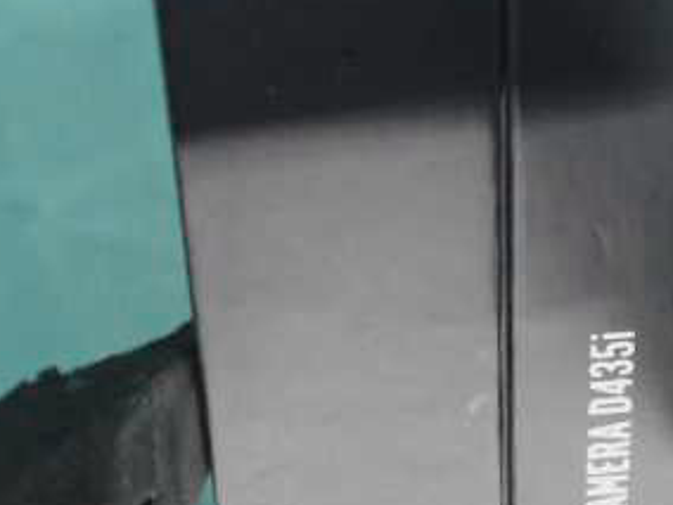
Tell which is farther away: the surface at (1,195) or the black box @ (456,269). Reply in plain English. I'd go with the surface at (1,195).
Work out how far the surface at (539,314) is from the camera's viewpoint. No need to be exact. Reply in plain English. It's about 15 centimeters away.
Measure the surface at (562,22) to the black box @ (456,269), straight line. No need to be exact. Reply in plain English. roughly 3 centimeters
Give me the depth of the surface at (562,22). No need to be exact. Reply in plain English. The camera is 14 centimeters from the surface at (562,22).
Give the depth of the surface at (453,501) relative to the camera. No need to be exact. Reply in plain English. That's 16 centimeters.
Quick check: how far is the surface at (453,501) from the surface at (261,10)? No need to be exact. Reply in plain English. Around 6 centimeters.
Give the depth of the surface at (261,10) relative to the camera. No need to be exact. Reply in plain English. About 14 centimeters from the camera.
